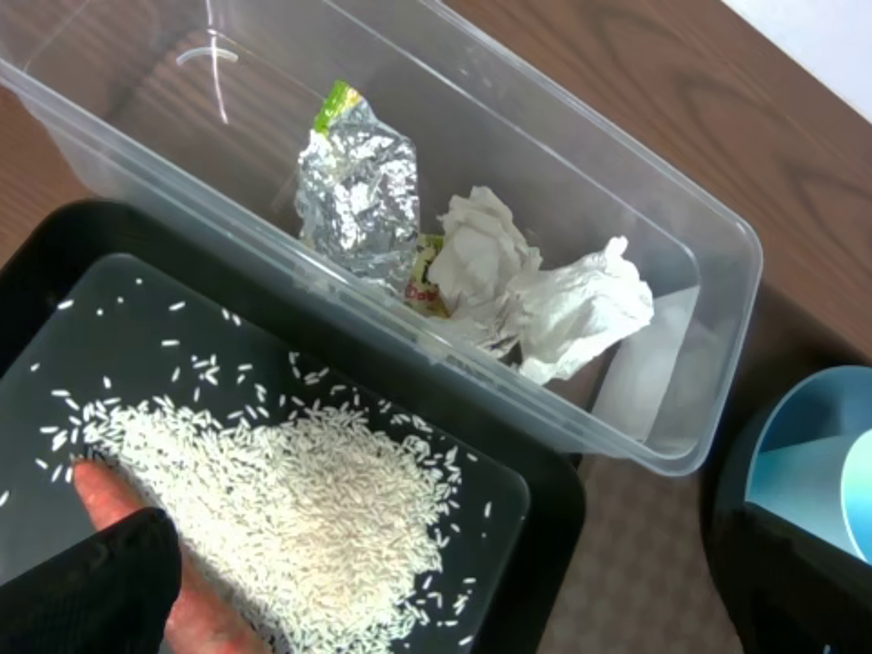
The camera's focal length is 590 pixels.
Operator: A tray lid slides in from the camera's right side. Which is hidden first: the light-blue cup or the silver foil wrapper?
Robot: the light-blue cup
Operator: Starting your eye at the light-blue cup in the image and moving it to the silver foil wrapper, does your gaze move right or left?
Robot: left
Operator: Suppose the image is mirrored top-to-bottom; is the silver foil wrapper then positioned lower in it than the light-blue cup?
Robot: yes
